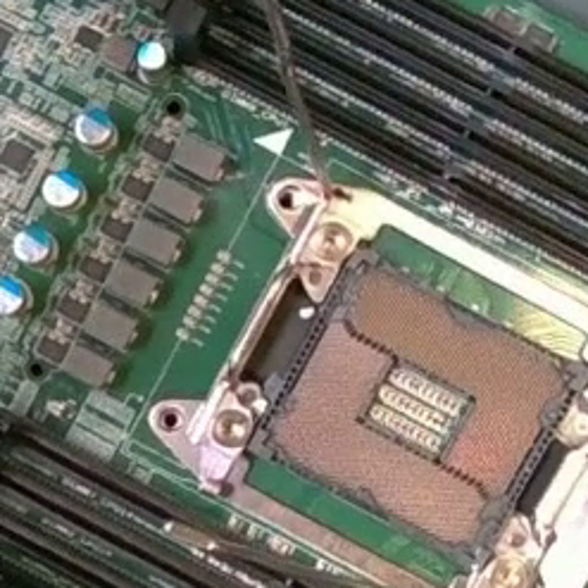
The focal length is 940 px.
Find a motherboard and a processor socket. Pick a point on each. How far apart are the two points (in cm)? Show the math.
Motherboard: at (486, 467), depth: about 21.0 cm
Processor socket: at (422, 410), depth: about 21.1 cm
Offset across the image: about 1.9 cm
Depth offset = 21.1 - 21.0 = 0.1 cm
Straight-line distance = sqrt(offset across the image^2 + depth offset^2) = sqrt(1.9^2 + 0.1^2) = 1.9 cm
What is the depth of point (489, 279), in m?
0.208
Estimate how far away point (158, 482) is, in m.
0.215
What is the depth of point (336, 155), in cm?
20.9
